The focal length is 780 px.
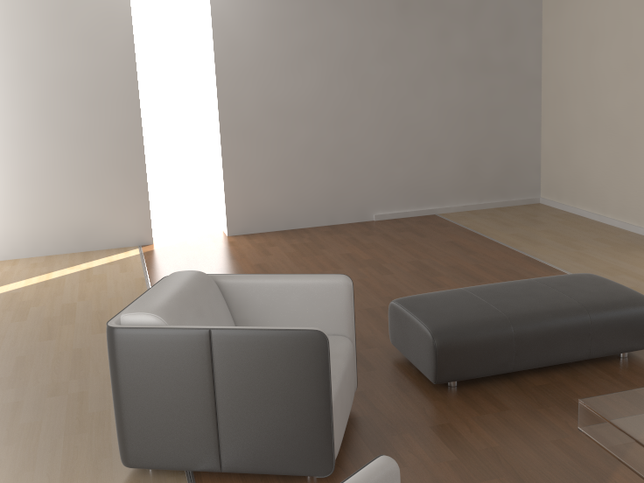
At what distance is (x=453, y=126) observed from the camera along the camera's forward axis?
789 cm

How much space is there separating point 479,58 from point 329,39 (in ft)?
5.21

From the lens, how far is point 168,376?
307cm

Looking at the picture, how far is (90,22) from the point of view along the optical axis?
6748 mm

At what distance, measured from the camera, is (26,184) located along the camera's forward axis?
690 centimetres

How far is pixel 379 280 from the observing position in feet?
19.1

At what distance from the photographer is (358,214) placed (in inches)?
308

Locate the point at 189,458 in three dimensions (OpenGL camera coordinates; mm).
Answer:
(-533, -873, -3149)

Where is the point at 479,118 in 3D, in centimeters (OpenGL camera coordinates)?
(163, 127, -795)

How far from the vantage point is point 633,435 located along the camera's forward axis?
2770 millimetres

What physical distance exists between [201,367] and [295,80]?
4.76 meters

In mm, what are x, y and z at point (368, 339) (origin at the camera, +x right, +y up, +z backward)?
(279, -580, -4644)

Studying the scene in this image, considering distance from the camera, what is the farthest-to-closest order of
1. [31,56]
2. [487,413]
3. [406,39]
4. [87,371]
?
[406,39] > [31,56] > [87,371] > [487,413]

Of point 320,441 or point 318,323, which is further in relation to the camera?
point 318,323

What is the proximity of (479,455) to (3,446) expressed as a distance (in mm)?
2118

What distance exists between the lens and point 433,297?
4.26 metres

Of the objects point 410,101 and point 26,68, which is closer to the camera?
point 26,68

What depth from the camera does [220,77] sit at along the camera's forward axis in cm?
715

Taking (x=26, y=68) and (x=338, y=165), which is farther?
(x=338, y=165)

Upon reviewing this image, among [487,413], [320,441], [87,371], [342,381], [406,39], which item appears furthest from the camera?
[406,39]

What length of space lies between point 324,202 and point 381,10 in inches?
76.4

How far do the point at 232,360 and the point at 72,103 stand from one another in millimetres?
4592

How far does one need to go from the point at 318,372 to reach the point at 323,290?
72 cm
